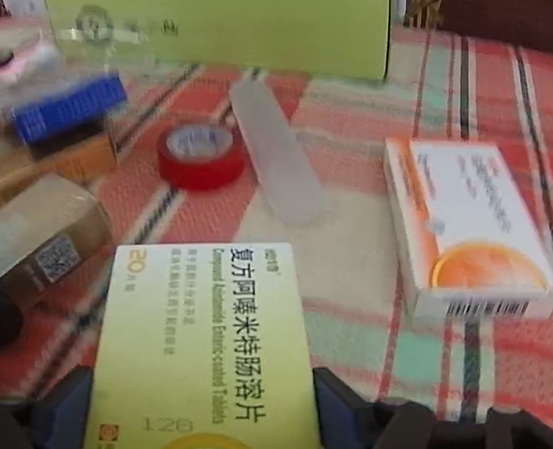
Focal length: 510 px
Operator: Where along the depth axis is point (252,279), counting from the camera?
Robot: Somewhere near 15.8cm.
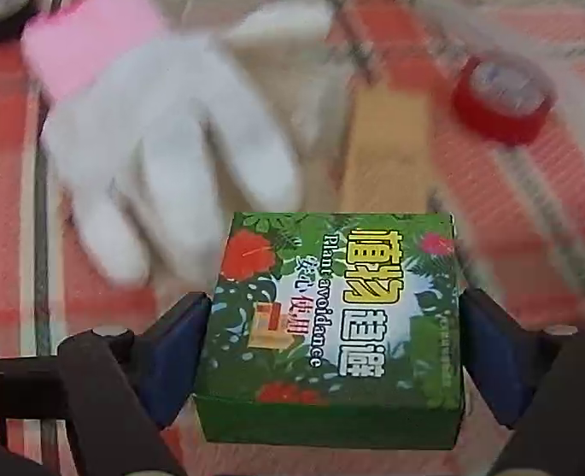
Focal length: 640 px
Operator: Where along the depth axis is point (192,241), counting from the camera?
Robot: Somewhere near 20.9cm.
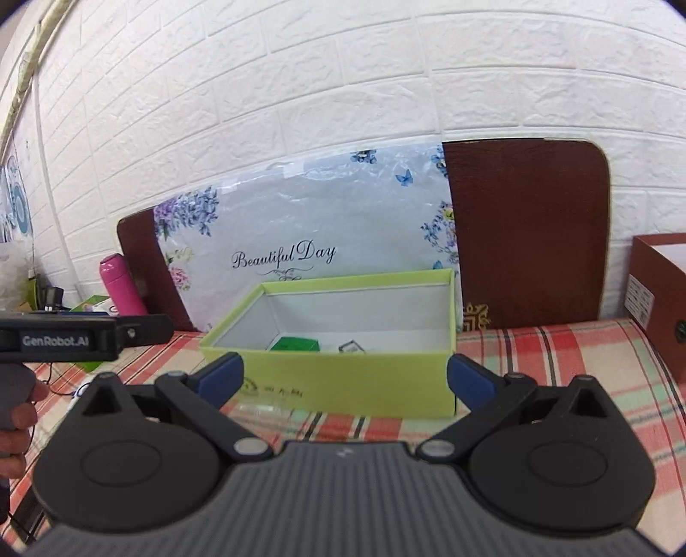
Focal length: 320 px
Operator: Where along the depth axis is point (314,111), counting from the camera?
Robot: Somewhere near 37.2cm.
